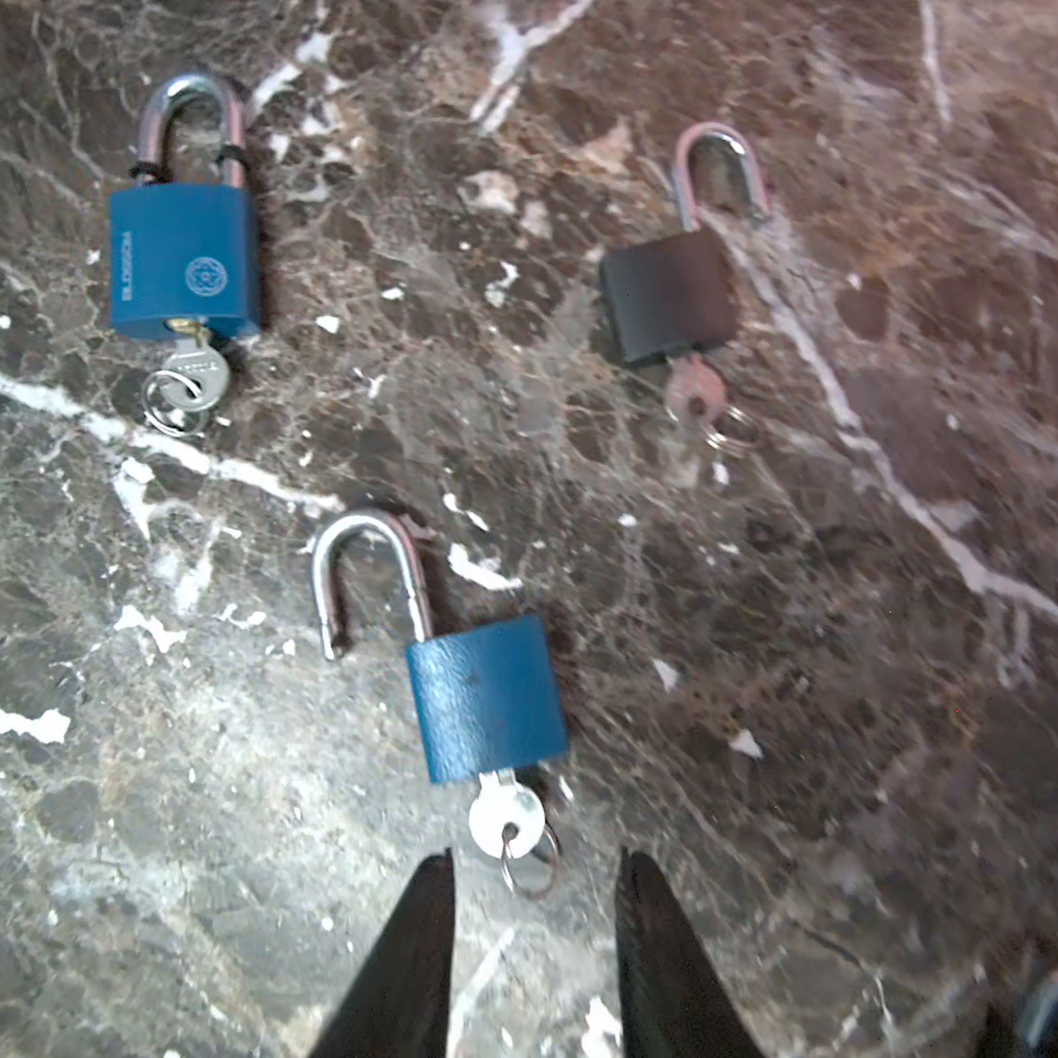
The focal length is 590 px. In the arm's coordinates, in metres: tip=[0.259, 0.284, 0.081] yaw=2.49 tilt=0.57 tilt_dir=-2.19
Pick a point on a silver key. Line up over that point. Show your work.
Silver key: at (505, 818)
Going straight down, the gripper lands at: (530, 781)
Gap right in the image ≈ -0.006 m
Gap up in the image ≈ -0.008 m
Image right, in the arm's axes = (cos(yaw), sin(yaw)) = (cos(2.49), sin(2.49)) = (-0.795, 0.606)
Image up, in the arm's axes = (-sin(yaw), cos(yaw)) = (-0.606, -0.795)
Move = gap right × image right + gap up × image up = -0.006 × (-0.795, 0.606) + (-0.008) × (-0.606, -0.795) = (0.010, 0.003) m
Goal = tip + move = (0.259, 0.284) + (0.010, 0.003) = (0.269, 0.287) m
Length of the move = √(0.010² + 0.003²) = 0.010 m
Already lined up (within 0.02 m)? 0.010 < 0.02, so yes
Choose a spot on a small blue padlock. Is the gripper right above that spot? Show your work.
Small blue padlock: at (483, 697)
Going straight down, the gripper lands at: (530, 781)
Gap right in the image ≈ -0.011 m
Gap up in the image ≈ 0.022 m
Image right, in the arm's axes = (cos(yaw), sin(yaw)) = (cos(2.49), sin(2.49)) = (-0.795, 0.606)
Image up, in the arm's axes = (-sin(yaw), cos(yaw)) = (-0.606, -0.795)
Move = gap right × image right + gap up × image up = -0.011 × (-0.795, 0.606) + 0.022 × (-0.606, -0.795) = (-0.005, -0.024) m
Goal = tip + move = (0.259, 0.284) + (-0.005, -0.024) = (0.254, 0.260) m
Length of the move = √((-0.005)² + (-0.024)²) = 0.025 m
Lined up (within 0.02 m)? 0.025 ≥ 0.02, so no
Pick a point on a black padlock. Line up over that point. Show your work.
Black padlock: at (671, 298)
Going straight down, the gripper lands at: (530, 781)
Gap right in the image ≈ 0.038 m
Gap up in the image ≈ 0.118 m
Image right, in the arm's axes = (cos(yaw), sin(yaw)) = (cos(2.49), sin(2.49)) = (-0.795, 0.606)
Image up, in the arm's axes = (-sin(yaw), cos(yaw)) = (-0.606, -0.795)
Move = gap right × image right + gap up × image up = 0.038 × (-0.795, 0.606) + 0.118 × (-0.606, -0.795) = (-0.102, -0.071) m
Goal = tip + move = (0.259, 0.284) + (-0.102, -0.071) = (0.157, 0.213) m
Length of the move = √((-0.102)² + (-0.071)²) = 0.124 m
Already lined up (within 0.02 m)? 0.124 ≥ 0.02, so no
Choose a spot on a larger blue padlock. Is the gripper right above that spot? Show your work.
Larger blue padlock: at (183, 257)
Going straight down, the gripper lands at: (530, 781)
Gap right in the image ≈ -0.090 m
Gap up in the image ≈ 0.130 m
Image right, in the arm's axes = (cos(yaw), sin(yaw)) = (cos(2.49), sin(2.49)) = (-0.795, 0.606)
Image up, in the arm's axes = (-sin(yaw), cos(yaw)) = (-0.606, -0.795)
Move = gap right × image right + gap up × image up = -0.090 × (-0.795, 0.606) + 0.130 × (-0.606, -0.795) = (-0.007, -0.158) m
Goal = tip + move = (0.259, 0.284) + (-0.007, -0.158) = (0.252, 0.126) m
Length of the move = √((-0.007)² + (-0.158)²) = 0.158 m
Lined up (within 0.02 m)? 0.158 ≥ 0.02, so no
